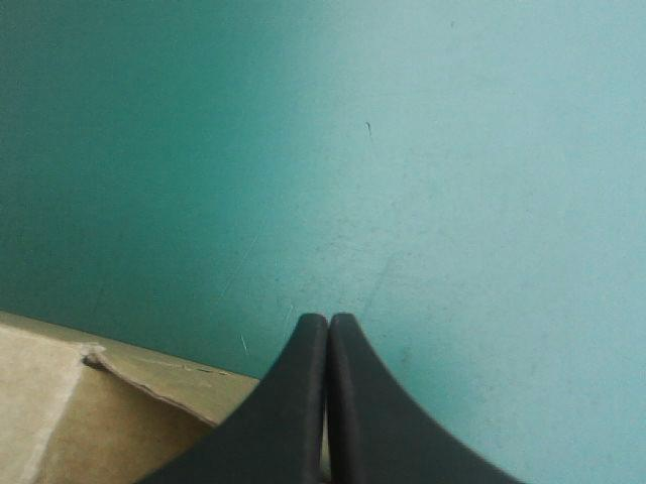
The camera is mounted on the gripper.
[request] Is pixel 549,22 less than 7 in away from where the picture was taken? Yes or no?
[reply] no
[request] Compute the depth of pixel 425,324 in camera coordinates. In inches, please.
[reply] about 11.4 in
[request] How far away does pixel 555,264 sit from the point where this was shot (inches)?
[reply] about 11.3 in
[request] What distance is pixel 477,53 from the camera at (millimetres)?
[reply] about 327 mm
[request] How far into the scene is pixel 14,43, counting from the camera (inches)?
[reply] about 14.9 in
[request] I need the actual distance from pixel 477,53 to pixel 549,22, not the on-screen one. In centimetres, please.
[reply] about 5.0 cm
